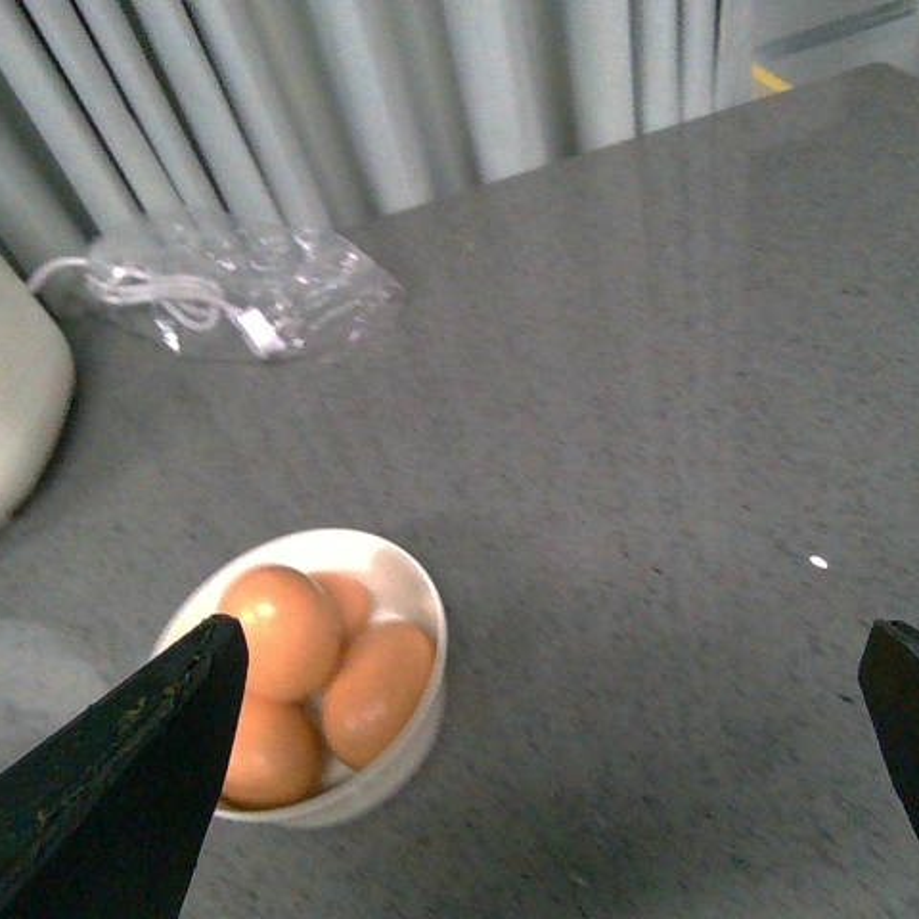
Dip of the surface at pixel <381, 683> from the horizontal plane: 11 deg
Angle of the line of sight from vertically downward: 46 deg
